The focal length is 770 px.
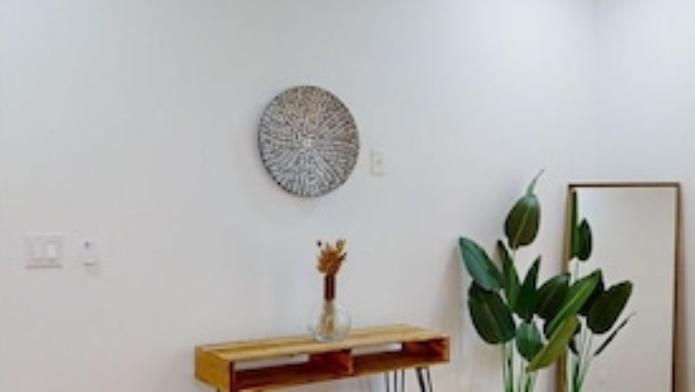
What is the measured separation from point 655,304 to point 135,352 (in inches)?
111

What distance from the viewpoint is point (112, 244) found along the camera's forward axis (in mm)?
3135

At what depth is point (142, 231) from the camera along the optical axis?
320 centimetres

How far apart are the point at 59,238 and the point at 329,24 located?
1.57 m

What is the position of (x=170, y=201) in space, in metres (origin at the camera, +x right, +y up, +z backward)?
(-0.72, -0.02, -3.27)

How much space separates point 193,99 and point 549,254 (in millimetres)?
2326

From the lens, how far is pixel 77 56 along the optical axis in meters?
3.08

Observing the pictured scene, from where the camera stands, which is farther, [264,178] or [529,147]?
[529,147]

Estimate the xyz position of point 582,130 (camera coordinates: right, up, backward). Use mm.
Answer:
(1450, 401, -4627)

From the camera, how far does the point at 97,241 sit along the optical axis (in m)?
3.10

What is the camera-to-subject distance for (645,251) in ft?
14.0

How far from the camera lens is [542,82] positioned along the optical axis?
14.7 ft

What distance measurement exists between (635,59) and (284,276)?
98.3 inches

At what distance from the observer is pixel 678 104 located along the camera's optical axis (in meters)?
4.23

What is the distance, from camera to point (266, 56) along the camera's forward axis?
11.6ft

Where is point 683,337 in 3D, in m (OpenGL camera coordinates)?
(1.91, -0.80, -4.19)

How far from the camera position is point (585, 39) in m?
4.66

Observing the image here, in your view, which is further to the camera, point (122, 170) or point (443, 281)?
point (443, 281)

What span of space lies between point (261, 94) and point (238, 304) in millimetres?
940

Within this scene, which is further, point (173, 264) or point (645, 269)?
point (645, 269)

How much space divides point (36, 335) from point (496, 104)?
2.60 metres
